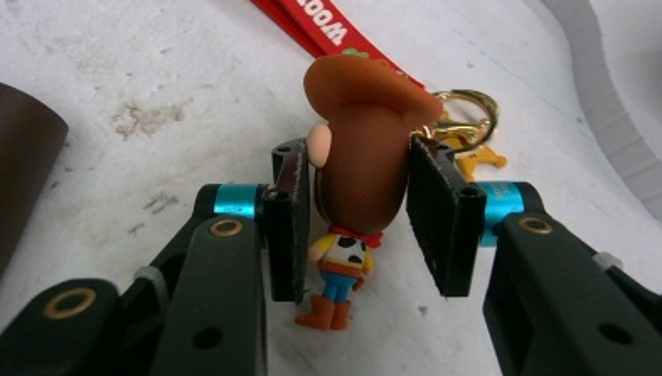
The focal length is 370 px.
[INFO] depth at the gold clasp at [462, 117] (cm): 14.0
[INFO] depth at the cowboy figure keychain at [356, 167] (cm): 8.7
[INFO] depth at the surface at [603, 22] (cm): 15.5
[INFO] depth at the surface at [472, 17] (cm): 16.5
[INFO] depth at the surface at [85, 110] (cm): 11.6
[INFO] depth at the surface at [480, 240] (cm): 7.9
